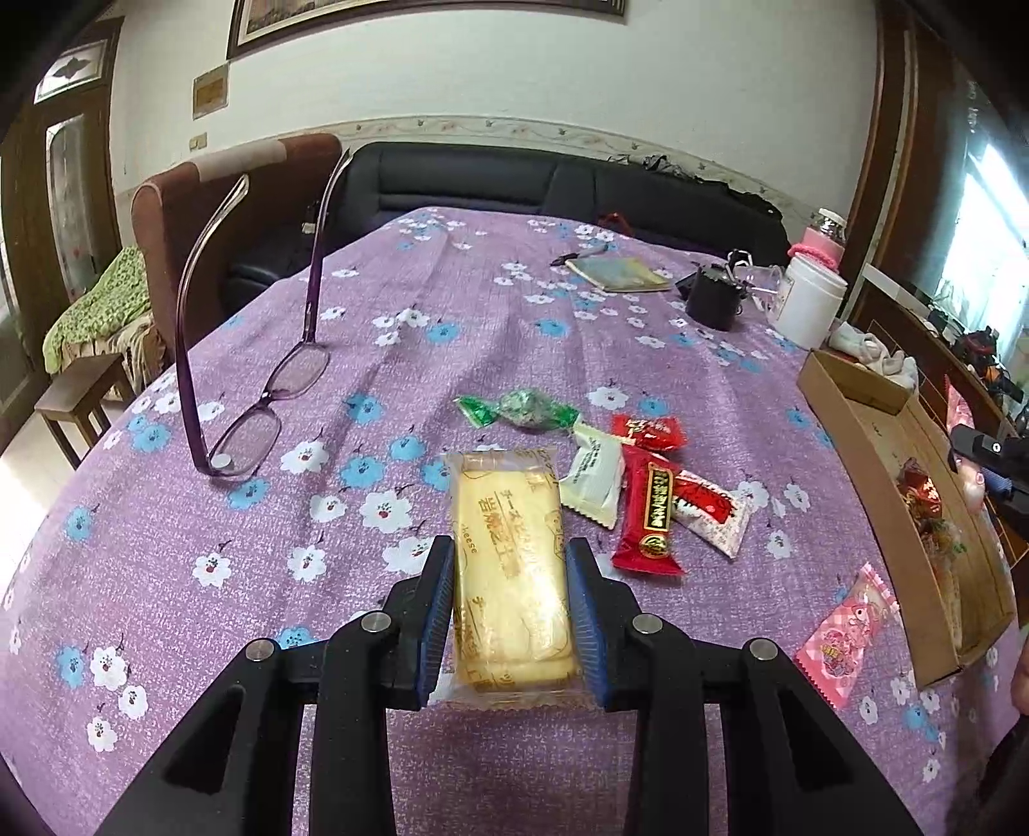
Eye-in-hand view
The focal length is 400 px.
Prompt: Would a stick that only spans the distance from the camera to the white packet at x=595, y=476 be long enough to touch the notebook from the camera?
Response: no

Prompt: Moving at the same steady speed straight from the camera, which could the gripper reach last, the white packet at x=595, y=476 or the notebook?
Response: the notebook

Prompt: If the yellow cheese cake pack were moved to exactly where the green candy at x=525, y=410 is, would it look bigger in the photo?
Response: no

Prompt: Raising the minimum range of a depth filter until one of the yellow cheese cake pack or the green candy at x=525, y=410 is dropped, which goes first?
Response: the yellow cheese cake pack

